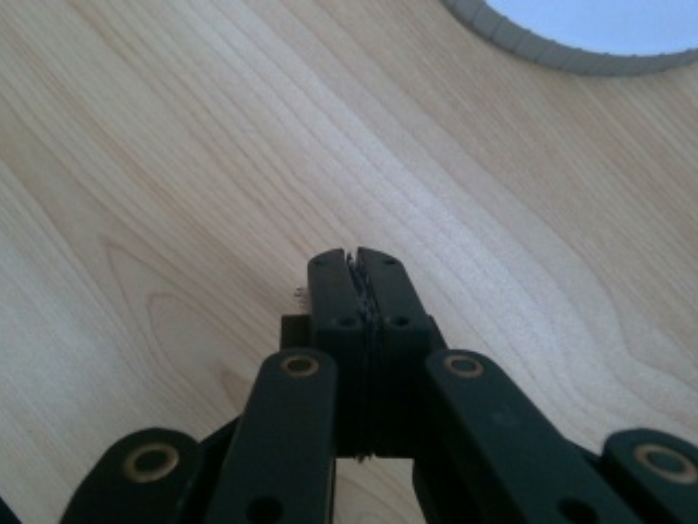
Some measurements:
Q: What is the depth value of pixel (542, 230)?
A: ~194 millimeters
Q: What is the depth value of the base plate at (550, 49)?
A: ~188 millimeters
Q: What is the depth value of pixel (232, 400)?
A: ~185 millimeters
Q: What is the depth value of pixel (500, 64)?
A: ~197 millimeters
